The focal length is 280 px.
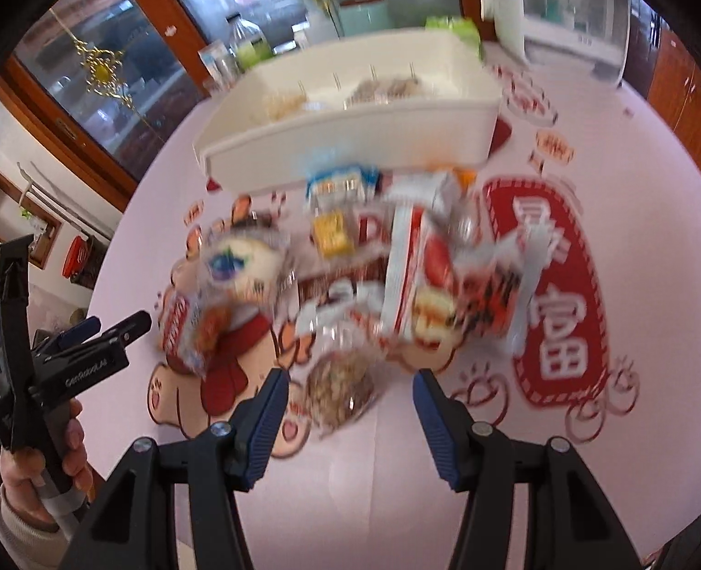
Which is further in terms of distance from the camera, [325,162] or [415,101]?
[325,162]

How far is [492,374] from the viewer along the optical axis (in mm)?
170

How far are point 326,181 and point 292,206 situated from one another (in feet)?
0.183

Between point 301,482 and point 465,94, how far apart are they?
1.445 feet

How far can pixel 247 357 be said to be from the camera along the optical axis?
224 mm

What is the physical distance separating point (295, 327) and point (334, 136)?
16.8cm

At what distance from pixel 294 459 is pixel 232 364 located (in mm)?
99

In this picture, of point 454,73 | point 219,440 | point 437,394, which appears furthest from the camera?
point 454,73

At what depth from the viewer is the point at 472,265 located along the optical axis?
14.5 centimetres

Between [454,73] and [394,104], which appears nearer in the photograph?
[394,104]

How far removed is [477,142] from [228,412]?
323mm

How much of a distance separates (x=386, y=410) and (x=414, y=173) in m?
0.218

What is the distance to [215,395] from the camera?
0.217 m

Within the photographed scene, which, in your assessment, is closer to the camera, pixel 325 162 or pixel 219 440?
pixel 219 440

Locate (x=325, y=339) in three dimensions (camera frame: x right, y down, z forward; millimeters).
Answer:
(-18, 40, 207)

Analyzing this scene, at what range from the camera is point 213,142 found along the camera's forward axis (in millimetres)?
278

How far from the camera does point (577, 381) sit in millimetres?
147

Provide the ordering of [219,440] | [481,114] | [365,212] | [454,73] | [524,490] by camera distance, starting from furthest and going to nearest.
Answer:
[454,73] → [365,212] → [481,114] → [524,490] → [219,440]

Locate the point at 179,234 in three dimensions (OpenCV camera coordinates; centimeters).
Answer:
(-23.2, -7.1, 32.7)

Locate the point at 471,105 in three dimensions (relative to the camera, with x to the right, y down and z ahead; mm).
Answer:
(94, -142, 172)

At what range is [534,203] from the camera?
0.213m

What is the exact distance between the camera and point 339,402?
167 mm

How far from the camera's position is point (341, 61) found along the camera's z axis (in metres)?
0.328
